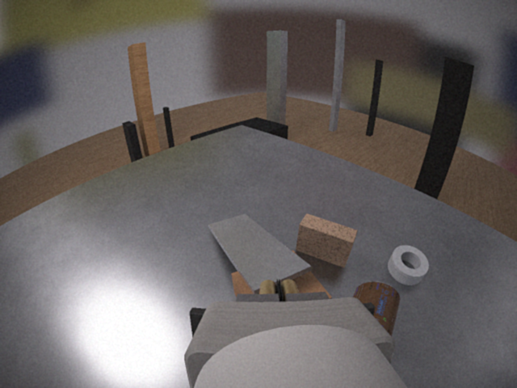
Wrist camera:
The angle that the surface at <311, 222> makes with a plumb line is 89°.
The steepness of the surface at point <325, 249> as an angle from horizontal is 90°.
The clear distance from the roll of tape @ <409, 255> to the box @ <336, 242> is 2.3 inches.
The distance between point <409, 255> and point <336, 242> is 4.8 inches.
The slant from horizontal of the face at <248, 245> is 18°.
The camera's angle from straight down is 56°.
